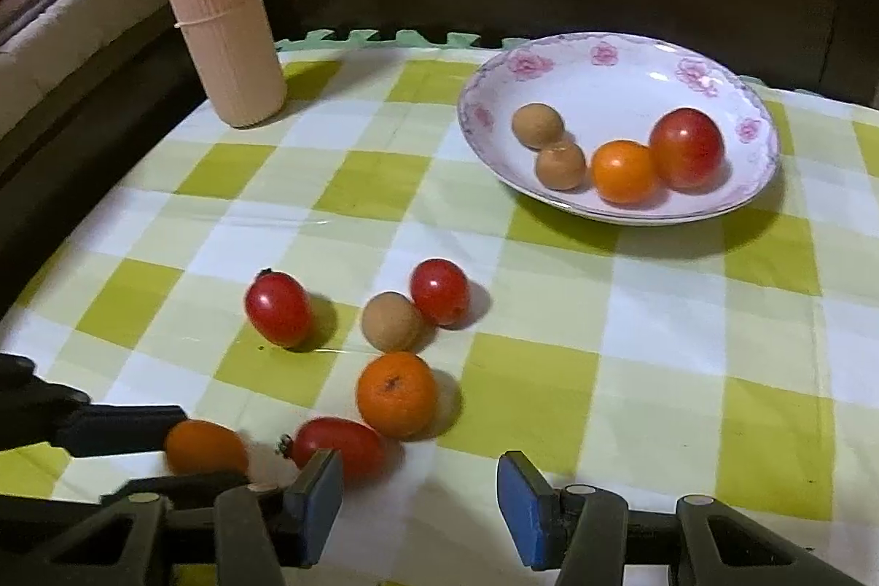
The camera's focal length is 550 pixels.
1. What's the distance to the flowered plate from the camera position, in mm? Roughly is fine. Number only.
312
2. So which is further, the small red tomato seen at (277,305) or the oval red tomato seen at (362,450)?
small red tomato
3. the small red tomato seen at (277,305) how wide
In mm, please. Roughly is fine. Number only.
35
